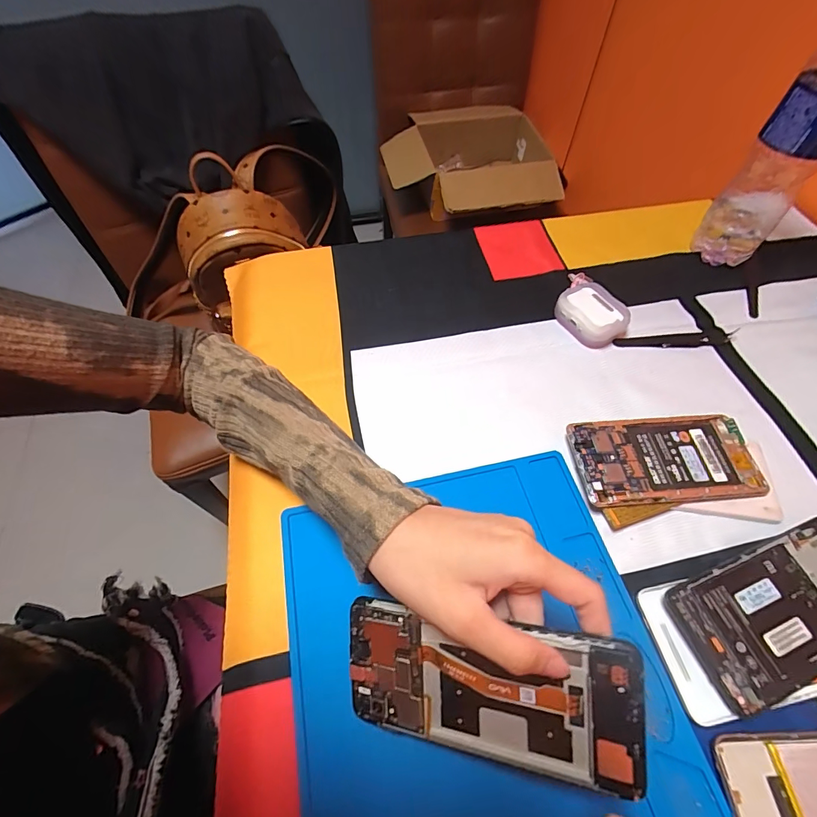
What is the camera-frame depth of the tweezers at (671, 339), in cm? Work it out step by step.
Opposite edges: (615, 346), (729, 335)
Physical size across the view ≈ 11.3 cm
Size in the image = √((729 - 615)² + (346 - 335)²) = 115 px
Focal length ≈ 410 px
Distance = focal length · physical size / size in the image = 410 · 11.3 / 115 = 40.3 cm
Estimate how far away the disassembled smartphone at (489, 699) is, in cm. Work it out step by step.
Opposite edges: (349, 674), (644, 723)
Physical size across the view ≈ 15.6 cm
Size in the image = √((644 - 349)² + (723 - 674)²) = 299 px
Distance = focal length · physical size / size in the image = 410 · 15.6 / 299 = 21.4 cm
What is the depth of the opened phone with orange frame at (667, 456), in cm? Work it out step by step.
Opposite edges: (575, 468), (749, 454)
Physical size across the view ≈ 13.8 cm
Size in the image = √((749 - 575)² + (468 - 454)²) = 175 px
Distance = focal length · physical size / size in the image = 410 · 13.8 / 175 = 32.3 cm
